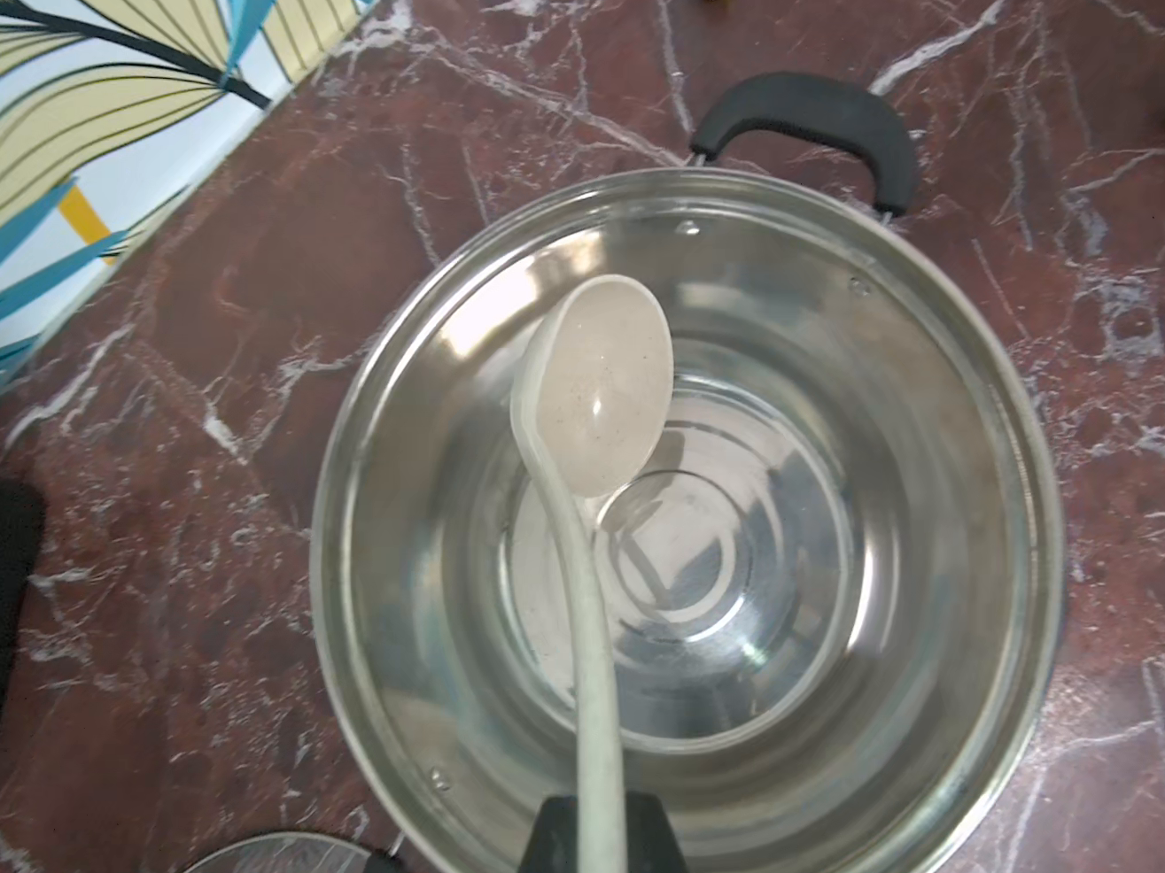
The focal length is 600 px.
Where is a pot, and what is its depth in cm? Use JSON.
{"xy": [832, 546], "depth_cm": 30.7}
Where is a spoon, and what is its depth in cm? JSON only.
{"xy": [590, 391], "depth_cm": 25.6}
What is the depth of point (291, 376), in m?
0.388
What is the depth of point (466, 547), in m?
0.288
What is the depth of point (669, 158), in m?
0.373
